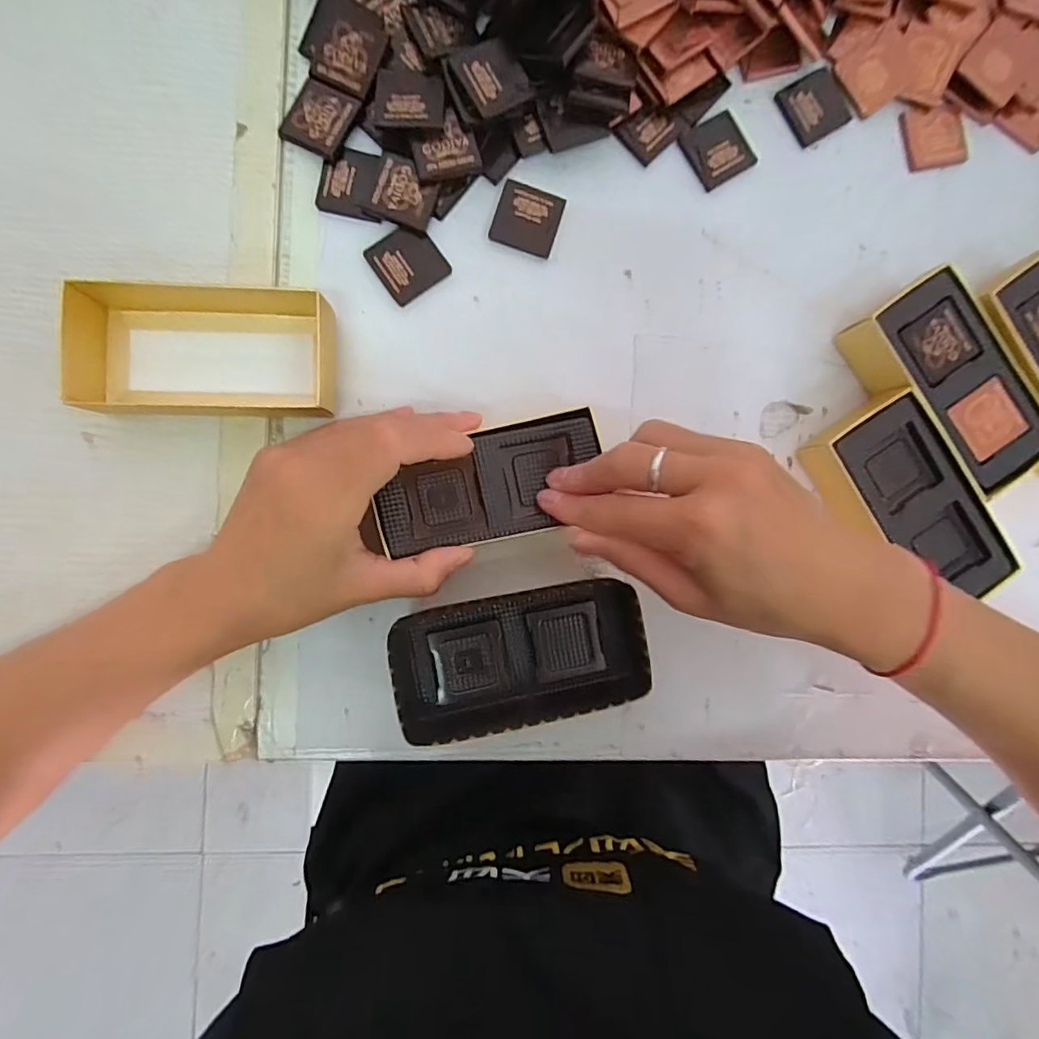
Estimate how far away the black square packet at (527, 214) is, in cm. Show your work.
Opposite edges: (537, 188), (516, 250)
Actual span ≈ 3.5 cm
Apparent span = √((537 - 516)² + (250 - 188)²) = 65 px
Focal length ≈ 550 px
Distance from the camera = focal length × actual span / apparent span = 550 × 3.5 / 65 = 29.6 cm
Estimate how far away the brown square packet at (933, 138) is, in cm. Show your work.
Opposite edges: (915, 107), (926, 171)
Actual span ≈ 3.7 cm
Apparent span = √((926 - 915)² + (171 - 107)²) = 65 px
Distance from the camera = focal length × actual span / apparent span = 550 × 3.7 / 65 = 31.3 cm
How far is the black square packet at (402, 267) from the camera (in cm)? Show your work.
Opposite edges: (388, 234), (428, 291)
Actual span ≈ 3.7 cm
Apparent span = √((428 - 388)² + (291 - 234)²) = 70 px
Distance from the camera = focal length × actual span / apparent span = 550 × 3.7 / 70 = 29.1 cm
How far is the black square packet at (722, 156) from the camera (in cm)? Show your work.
Opposite edges: (701, 122), (734, 177)
Actual span ≈ 3.6 cm
Apparent span = √((734 - 701)² + (177 - 122)²) = 64 px
Distance from the camera = focal length × actual span / apparent span = 550 × 3.6 / 64 = 30.9 cm
